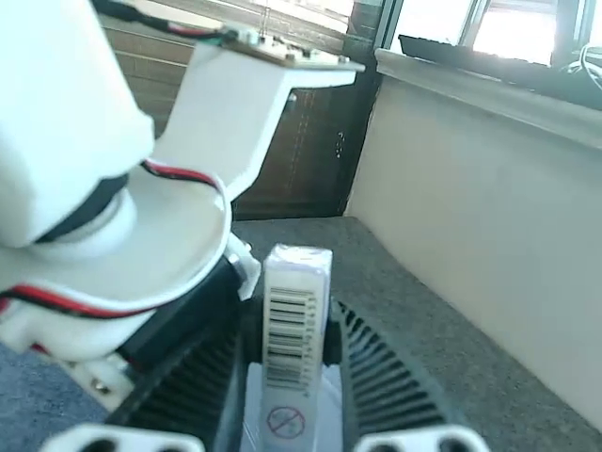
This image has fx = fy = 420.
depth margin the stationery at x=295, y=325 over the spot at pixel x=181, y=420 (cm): 3.2
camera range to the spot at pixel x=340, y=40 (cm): 63.4
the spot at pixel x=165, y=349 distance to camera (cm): 10.8
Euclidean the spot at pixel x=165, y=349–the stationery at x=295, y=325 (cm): 3.4
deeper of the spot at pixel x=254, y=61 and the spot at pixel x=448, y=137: spot at pixel x=448, y=137
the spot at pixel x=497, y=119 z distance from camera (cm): 48.5
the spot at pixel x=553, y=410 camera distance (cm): 41.7
